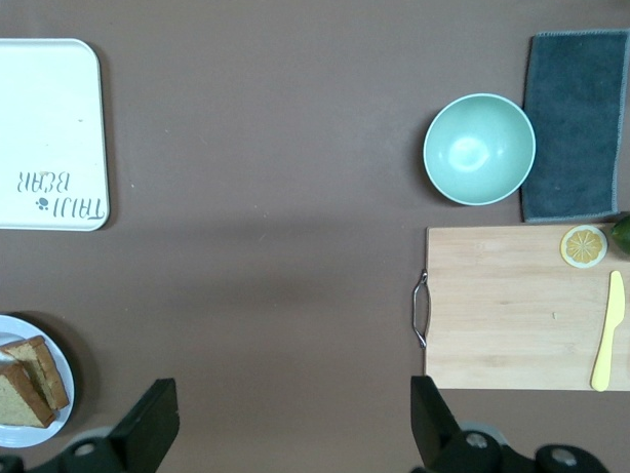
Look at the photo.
How far does the spot at [350, 347] lie from the point of view of this shot (meters)?
about 0.580 meters
Depth to the spot at [537, 331], please. (Unit: meters)
about 0.541 meters
Depth of the spot at [436, 6] from the viewer (meters)?
about 0.503 meters
